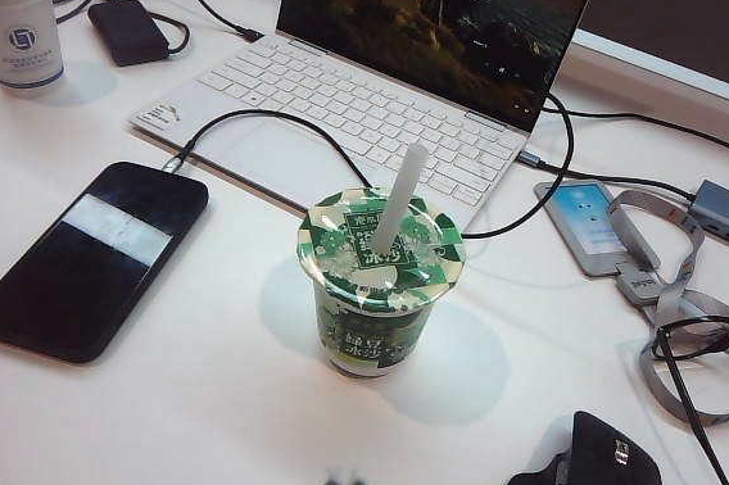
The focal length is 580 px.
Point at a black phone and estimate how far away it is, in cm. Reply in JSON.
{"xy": [63, 300], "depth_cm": 36.2}
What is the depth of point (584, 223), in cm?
48.4
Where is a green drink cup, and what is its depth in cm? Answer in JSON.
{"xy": [375, 298], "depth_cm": 28.6}
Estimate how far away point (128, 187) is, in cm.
43.2
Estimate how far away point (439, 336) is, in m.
0.39
